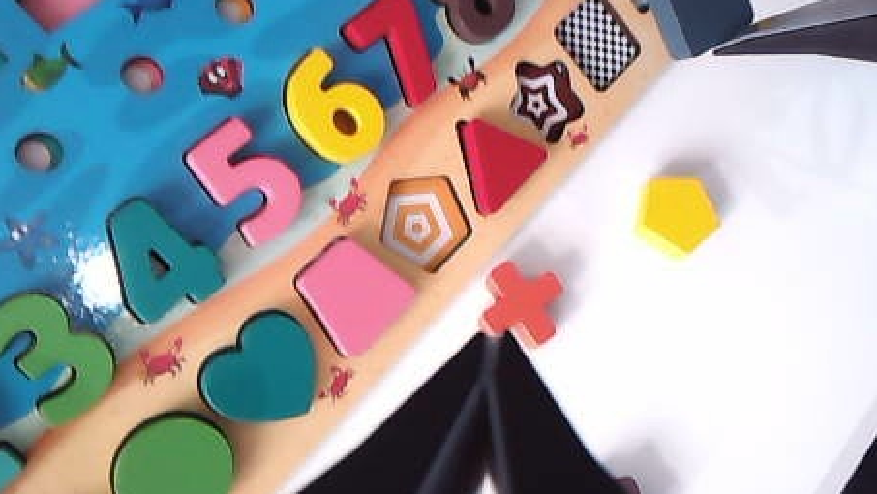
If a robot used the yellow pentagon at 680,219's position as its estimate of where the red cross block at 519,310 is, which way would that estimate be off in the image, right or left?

right

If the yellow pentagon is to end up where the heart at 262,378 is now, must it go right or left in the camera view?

left

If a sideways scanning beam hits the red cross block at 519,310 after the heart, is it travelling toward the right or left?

right

